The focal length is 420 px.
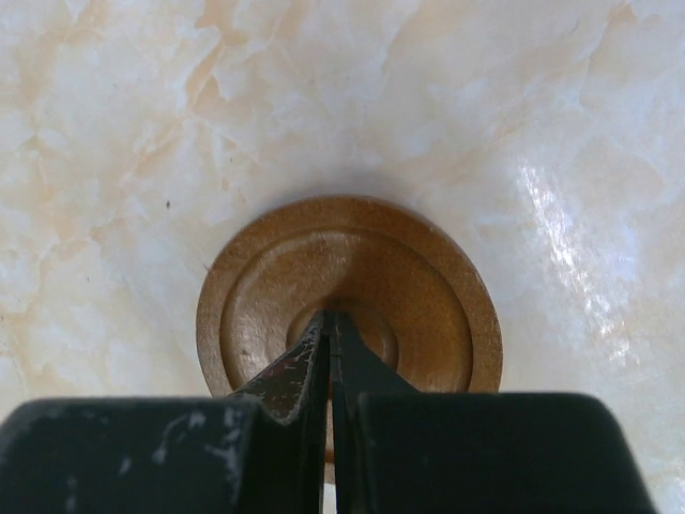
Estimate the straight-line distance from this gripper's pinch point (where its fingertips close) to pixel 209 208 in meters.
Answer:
0.06

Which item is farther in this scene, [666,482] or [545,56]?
[666,482]

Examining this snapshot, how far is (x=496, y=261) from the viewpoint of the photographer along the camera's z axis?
0.14 meters

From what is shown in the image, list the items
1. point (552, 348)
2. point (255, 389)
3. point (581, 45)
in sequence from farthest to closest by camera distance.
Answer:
point (552, 348) > point (581, 45) > point (255, 389)

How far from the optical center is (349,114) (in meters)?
0.14

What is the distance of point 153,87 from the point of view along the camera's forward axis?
15.1cm

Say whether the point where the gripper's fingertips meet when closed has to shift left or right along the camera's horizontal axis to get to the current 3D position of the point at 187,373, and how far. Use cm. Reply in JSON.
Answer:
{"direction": "left", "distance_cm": 6.1}

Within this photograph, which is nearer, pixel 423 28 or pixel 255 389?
pixel 255 389

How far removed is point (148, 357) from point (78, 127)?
96mm

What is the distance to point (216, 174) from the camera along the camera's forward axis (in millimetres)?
153

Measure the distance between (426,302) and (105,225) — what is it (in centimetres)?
13.0

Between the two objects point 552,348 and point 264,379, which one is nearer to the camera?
point 264,379

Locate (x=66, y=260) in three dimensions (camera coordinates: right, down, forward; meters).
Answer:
(-0.117, 0.000, 0.176)

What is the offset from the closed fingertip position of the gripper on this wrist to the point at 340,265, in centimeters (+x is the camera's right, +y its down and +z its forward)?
(0.3, -1.9, -0.7)

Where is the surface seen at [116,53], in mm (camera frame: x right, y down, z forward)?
(-82, -75, 151)

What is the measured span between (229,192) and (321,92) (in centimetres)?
4.8

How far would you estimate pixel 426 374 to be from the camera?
144 millimetres

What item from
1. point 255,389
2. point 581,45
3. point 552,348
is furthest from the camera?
point 552,348

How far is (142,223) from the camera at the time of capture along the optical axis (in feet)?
0.54

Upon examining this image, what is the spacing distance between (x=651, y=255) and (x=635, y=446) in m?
0.07

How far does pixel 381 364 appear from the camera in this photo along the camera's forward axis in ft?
0.31

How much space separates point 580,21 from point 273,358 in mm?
145

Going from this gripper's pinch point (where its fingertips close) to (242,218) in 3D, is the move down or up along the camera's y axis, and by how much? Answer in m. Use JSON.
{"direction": "up", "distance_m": 0.035}

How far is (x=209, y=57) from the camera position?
0.14 m

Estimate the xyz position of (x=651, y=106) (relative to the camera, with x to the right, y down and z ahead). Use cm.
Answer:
(9.0, -4.5, 12.0)

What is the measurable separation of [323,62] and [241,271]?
0.248 ft

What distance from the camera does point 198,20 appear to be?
14.2cm
